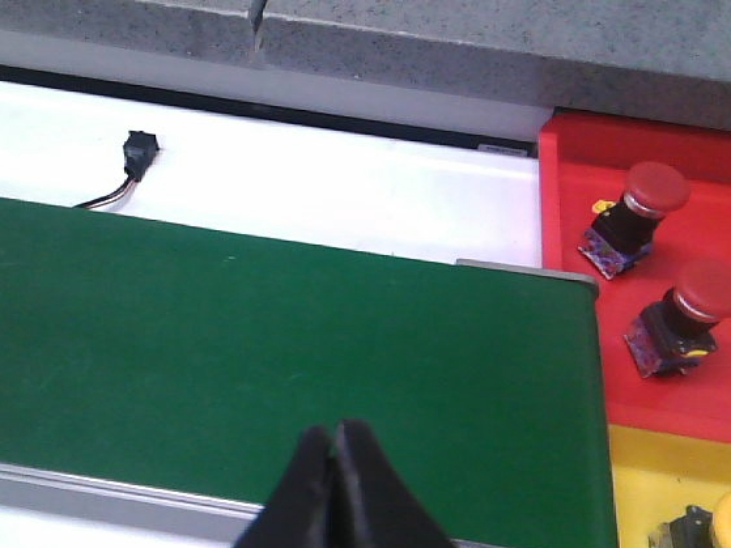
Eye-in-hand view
Operator: By how much should the gripper move forward to bring its tips level with the conveyor belt at (x=243, y=355)? Use a full sentence.
Robot: Projected onto the approach axis, the distance from the fingertips to the conveyor belt at (x=243, y=355) comes to 7.5 in.
Operator: Is the conveyor belt at (x=243, y=355) positioned to the left or right of the gripper in this frame? Use a full sentence.
Robot: Relative to the gripper, the conveyor belt at (x=243, y=355) is on the left.
